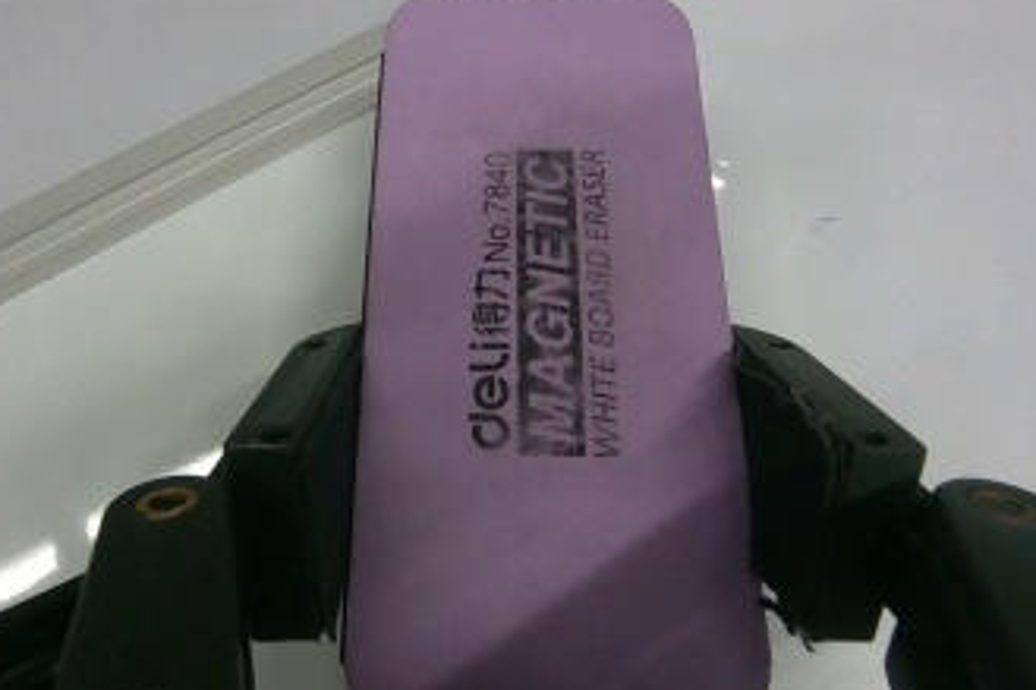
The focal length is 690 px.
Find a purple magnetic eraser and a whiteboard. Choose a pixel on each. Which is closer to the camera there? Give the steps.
Purple magnetic eraser: at (555, 615), depth ≈ 7.6 cm
Whiteboard: at (924, 105), depth ≈ 14.0 cm
Depths: 7.6 < 14.0
Closer: purple magnetic eraser
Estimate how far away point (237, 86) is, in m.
0.155
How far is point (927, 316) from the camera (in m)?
0.124
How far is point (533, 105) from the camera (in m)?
0.097
